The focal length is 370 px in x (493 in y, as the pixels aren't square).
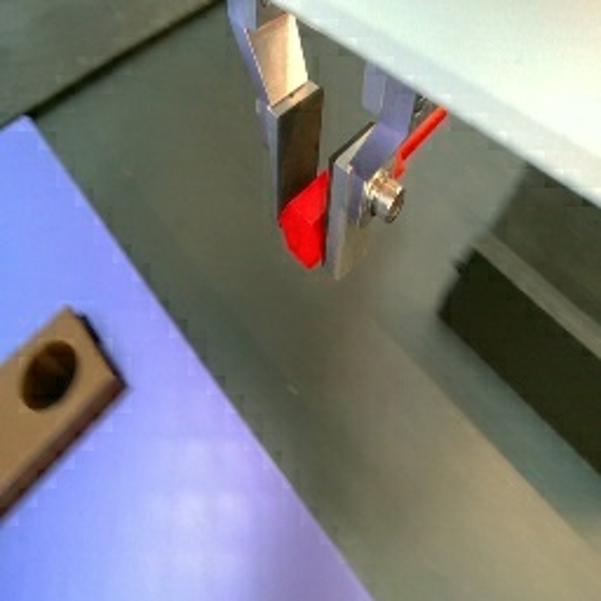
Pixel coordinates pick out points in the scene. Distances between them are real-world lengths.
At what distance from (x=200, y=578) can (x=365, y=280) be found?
149mm

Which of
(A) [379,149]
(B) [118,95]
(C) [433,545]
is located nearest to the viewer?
(A) [379,149]

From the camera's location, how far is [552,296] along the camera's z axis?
21.1 cm

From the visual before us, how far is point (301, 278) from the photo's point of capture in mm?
219

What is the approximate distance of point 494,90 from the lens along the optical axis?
0.202ft

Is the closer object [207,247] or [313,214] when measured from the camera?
[313,214]

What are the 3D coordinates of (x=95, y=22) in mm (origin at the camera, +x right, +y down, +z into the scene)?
(-149, -158, 273)

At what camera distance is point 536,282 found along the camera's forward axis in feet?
0.70

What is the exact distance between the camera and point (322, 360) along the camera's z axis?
199mm

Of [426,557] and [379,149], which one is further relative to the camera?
[426,557]

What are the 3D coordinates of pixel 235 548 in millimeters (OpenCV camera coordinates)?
(-18, 58, 115)

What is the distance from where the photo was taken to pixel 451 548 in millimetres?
166

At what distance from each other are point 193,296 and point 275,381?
0.201 feet

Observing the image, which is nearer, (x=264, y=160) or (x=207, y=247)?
(x=207, y=247)

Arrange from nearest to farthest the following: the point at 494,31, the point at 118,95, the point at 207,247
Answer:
1. the point at 494,31
2. the point at 207,247
3. the point at 118,95

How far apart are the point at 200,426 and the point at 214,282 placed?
9.7 cm

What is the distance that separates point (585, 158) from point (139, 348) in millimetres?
137

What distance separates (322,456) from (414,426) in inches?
1.92

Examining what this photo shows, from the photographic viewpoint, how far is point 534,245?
0.22 meters

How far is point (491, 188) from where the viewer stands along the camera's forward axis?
0.829 ft

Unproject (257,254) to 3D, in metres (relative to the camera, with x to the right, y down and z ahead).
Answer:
(-0.022, -0.022, 0.224)

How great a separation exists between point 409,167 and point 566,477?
165 mm

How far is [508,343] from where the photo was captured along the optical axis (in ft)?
0.60
